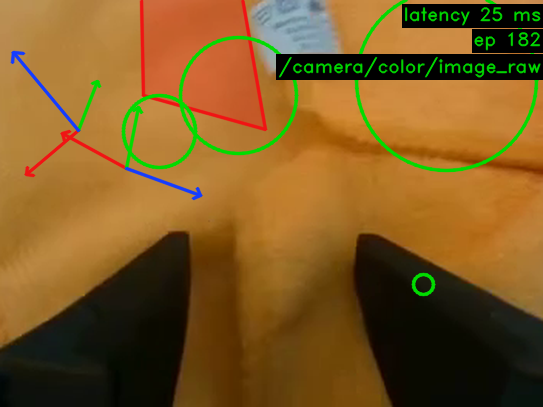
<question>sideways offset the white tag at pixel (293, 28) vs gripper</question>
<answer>Relative to the jaws, the side-to-side position of the white tag at pixel (293, 28) is 5 mm right.</answer>
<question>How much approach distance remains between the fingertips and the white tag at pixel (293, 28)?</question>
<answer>Along the gripper's pointing direction, the white tag at pixel (293, 28) lies ahead of the fingertips by 42 mm.</answer>
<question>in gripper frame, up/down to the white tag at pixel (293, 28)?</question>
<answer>The TCP, moving up or down in the tool frame to center on the white tag at pixel (293, 28), needs to go 47 mm up.</answer>
